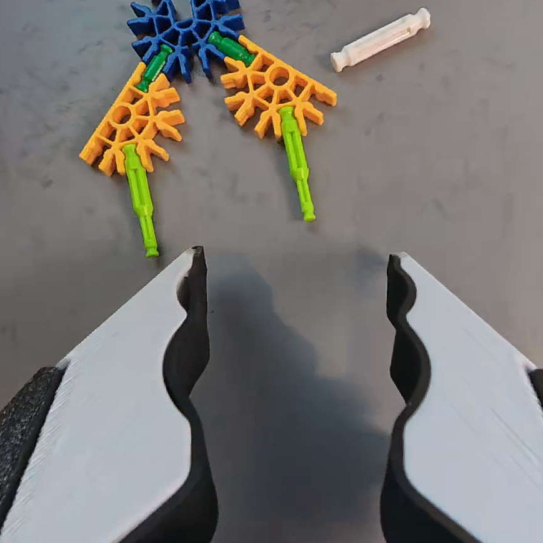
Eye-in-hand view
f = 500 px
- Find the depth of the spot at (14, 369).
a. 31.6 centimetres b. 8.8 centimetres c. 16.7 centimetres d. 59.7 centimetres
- c. 16.7 centimetres
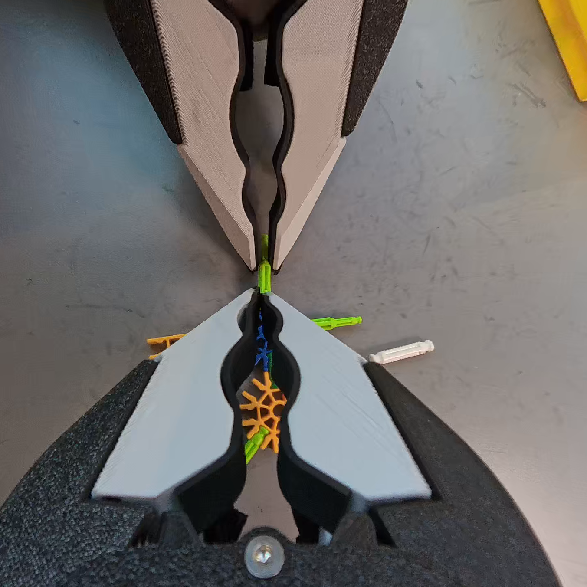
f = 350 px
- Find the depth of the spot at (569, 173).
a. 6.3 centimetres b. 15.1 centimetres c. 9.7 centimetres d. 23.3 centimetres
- d. 23.3 centimetres
